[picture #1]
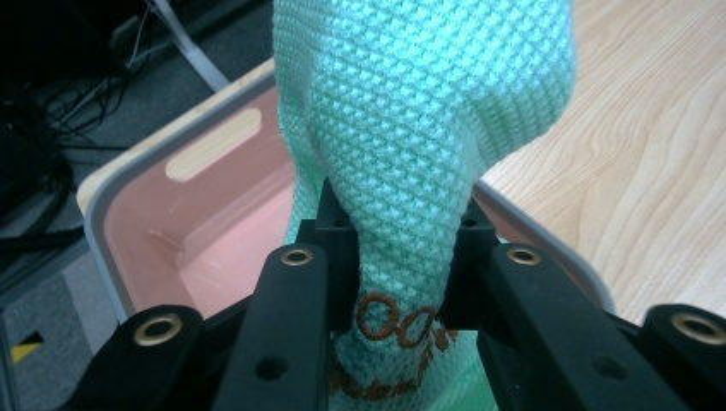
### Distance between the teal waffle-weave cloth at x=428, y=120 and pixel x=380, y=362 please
53 mm

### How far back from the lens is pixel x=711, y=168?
282 mm

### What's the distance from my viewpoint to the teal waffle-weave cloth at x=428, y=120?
73 mm

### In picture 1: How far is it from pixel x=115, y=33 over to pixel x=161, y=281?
1738 mm

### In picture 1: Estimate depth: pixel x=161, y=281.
265 mm

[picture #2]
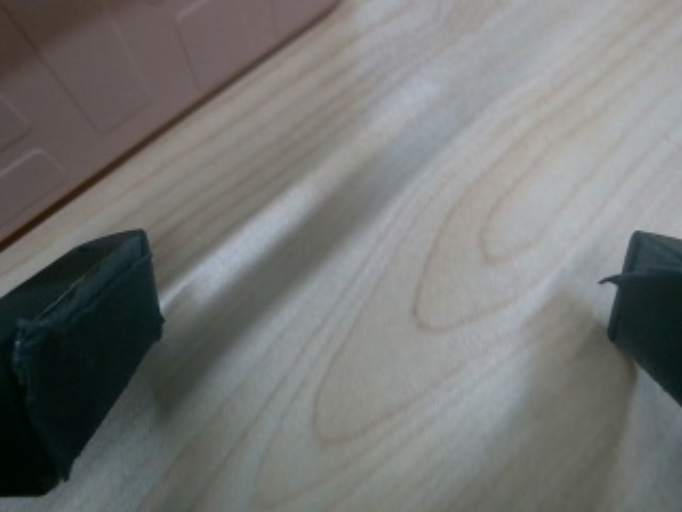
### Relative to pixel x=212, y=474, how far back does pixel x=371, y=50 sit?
38 mm

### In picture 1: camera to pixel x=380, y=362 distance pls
82 mm

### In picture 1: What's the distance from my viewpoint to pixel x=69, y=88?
1449 mm

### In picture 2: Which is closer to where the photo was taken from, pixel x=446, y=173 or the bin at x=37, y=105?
the bin at x=37, y=105

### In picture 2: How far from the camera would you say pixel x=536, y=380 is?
92 mm

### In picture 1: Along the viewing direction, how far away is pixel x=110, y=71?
1357 mm

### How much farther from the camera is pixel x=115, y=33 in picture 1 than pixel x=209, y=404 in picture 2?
1449 mm

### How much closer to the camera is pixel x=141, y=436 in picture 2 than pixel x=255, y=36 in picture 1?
1406 mm

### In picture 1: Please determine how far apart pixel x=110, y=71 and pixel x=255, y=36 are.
549 mm

